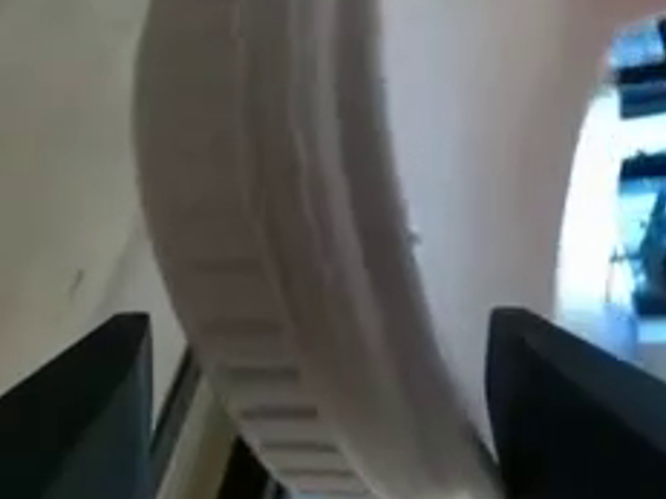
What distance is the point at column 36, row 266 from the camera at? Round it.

27 cm

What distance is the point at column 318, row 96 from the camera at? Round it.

9 cm

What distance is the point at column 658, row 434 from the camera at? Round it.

8 cm

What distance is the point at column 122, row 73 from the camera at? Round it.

32 cm

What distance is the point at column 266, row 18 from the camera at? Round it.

9 cm

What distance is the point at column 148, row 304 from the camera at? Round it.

32 cm

